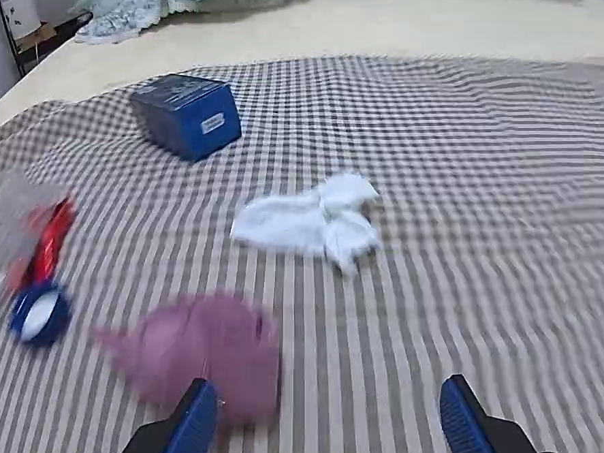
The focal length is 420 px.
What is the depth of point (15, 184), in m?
0.268
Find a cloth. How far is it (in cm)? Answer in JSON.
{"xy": [316, 222], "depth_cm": 29.1}
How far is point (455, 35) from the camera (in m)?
0.588
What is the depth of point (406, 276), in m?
0.260
